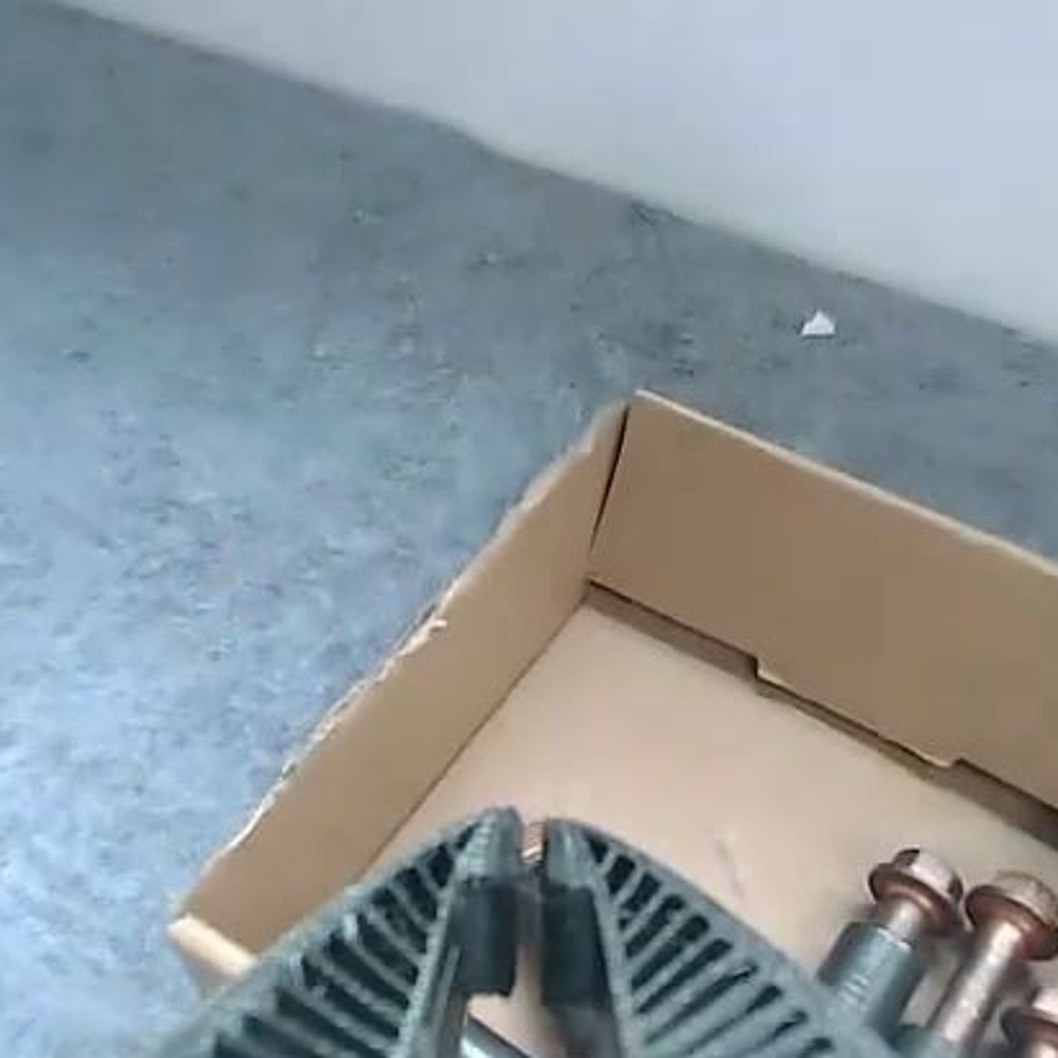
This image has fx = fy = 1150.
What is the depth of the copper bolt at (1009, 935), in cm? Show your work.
Actual span ~ 3.2 cm
Edge pixels: (980, 1035), (1028, 875)
Span in the image = sqrt((1028 - 980)**2 + (1035 - 875)**2) = 167 px
Depth = focal length * actual span / span in the image = 1150 * 3.2 / 167 = 22.0 cm
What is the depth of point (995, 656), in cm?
24.6
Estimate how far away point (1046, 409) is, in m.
0.346
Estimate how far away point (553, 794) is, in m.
0.260
